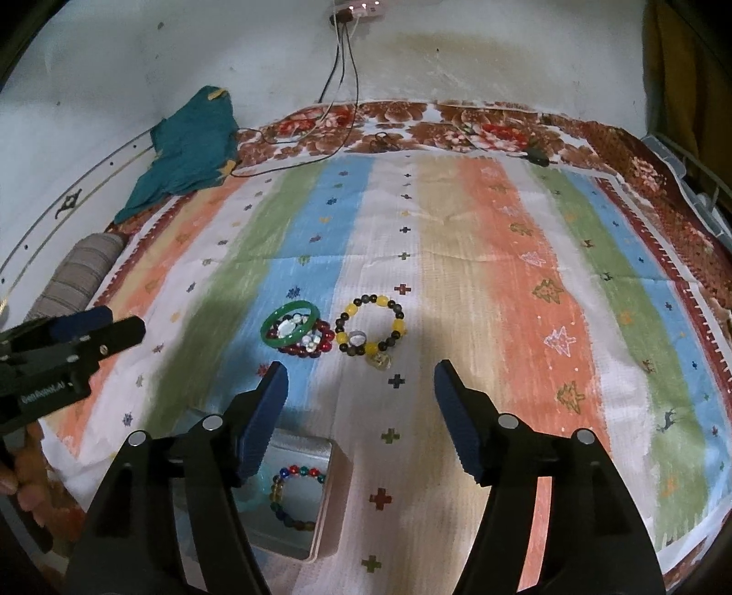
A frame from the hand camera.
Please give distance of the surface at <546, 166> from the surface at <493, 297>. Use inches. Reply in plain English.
Close to 20.5in.

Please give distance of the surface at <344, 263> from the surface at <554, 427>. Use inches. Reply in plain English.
Close to 12.7in.

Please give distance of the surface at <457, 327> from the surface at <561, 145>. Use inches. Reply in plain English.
Close to 29.0in.

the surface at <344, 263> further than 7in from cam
Yes

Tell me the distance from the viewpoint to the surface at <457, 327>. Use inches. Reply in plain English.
It's about 11.4in away.

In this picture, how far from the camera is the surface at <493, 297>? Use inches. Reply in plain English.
I'd estimate 12.2in.

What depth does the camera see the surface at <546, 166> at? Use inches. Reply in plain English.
Roughly 21.7in from the viewpoint.

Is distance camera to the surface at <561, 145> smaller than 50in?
Yes

